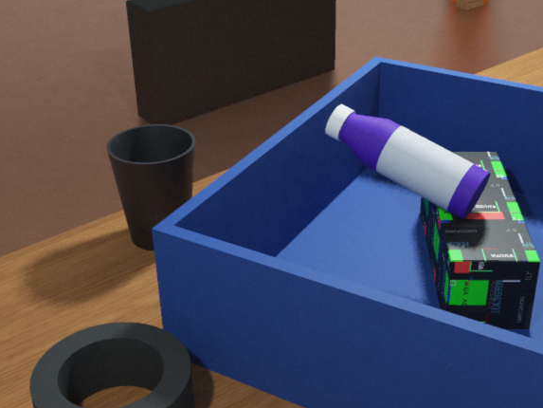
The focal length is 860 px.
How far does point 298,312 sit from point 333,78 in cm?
232.8

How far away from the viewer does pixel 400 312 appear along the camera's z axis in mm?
561

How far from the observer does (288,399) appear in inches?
25.90

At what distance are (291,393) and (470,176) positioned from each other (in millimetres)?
232

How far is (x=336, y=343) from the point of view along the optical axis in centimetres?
60.4

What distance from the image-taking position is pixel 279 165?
2.562ft

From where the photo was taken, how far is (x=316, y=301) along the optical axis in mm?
595

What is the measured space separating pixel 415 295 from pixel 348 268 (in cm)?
7.1

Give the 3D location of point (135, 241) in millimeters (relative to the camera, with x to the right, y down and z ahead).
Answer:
(-134, 37, 846)

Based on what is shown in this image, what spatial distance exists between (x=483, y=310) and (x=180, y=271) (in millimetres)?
253

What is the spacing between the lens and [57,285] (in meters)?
0.795

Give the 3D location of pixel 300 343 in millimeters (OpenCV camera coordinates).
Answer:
(21, 101, 623)

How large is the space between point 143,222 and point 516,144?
1.278ft

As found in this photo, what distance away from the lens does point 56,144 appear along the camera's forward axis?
2.496 m

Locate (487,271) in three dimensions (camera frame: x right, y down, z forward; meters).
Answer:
(0.173, 0.054, 0.693)

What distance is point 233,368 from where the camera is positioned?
2.214ft

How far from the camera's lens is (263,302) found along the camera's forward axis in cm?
62.3
